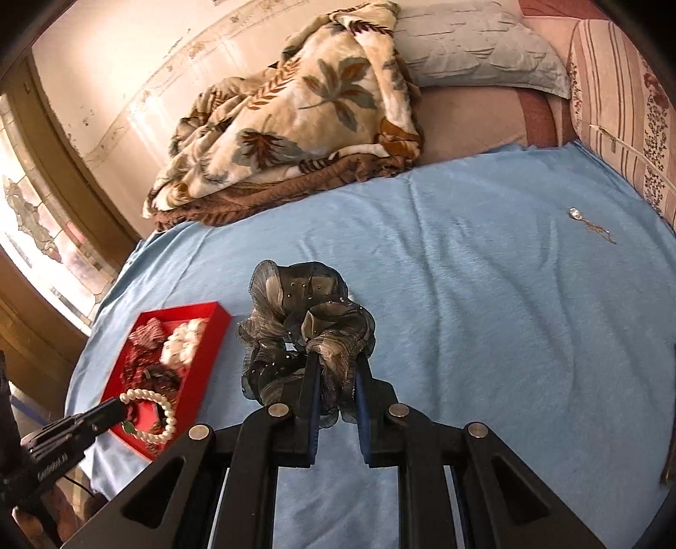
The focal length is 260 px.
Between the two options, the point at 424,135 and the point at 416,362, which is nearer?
the point at 416,362

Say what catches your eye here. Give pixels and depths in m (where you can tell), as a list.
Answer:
- light blue bedsheet [485,317]: 0.217 m
- thin silver pendant chain [591,226]
- sheer grey-brown ruffled scrunchie [304,333]: 0.129 m
- red box [207,367]: 0.291 m

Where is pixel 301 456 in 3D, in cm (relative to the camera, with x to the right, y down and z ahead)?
(-0.9, 4.7, 6.3)

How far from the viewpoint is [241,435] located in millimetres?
64

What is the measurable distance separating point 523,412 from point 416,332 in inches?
5.08

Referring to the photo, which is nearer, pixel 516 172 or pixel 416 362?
pixel 416 362

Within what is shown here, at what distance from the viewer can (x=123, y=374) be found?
28.8 cm

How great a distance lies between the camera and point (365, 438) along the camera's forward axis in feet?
0.23

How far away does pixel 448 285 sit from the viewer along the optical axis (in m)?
0.26

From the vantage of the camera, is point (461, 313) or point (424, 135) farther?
point (424, 135)

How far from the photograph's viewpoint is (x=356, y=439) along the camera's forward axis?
193mm

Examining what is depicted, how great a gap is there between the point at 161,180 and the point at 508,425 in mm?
926

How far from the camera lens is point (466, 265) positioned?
0.26 metres

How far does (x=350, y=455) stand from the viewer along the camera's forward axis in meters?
0.18

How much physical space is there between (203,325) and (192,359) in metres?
0.05

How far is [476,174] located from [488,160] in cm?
6.6

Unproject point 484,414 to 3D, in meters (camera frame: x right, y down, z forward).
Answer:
(0.121, 0.099, 0.164)

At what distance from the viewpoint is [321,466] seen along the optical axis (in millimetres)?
184
